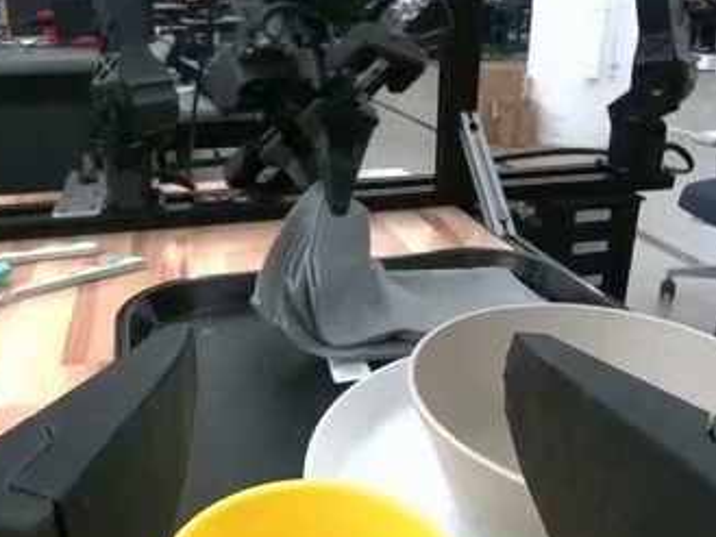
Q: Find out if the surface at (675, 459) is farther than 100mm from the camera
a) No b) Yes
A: a
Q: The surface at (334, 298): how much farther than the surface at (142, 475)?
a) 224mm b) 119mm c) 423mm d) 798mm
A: c
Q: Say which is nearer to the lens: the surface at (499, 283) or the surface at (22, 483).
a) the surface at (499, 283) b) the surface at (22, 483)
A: b
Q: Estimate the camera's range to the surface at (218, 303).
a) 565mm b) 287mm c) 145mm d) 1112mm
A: a
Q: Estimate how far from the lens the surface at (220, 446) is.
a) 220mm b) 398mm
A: b
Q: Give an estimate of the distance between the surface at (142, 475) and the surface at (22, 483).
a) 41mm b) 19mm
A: b
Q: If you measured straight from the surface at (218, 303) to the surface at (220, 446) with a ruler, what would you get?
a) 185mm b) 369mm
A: a
